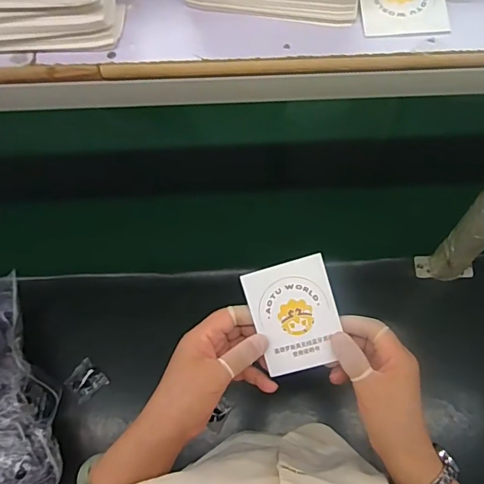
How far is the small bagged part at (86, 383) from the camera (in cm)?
71.4
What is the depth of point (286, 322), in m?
0.384
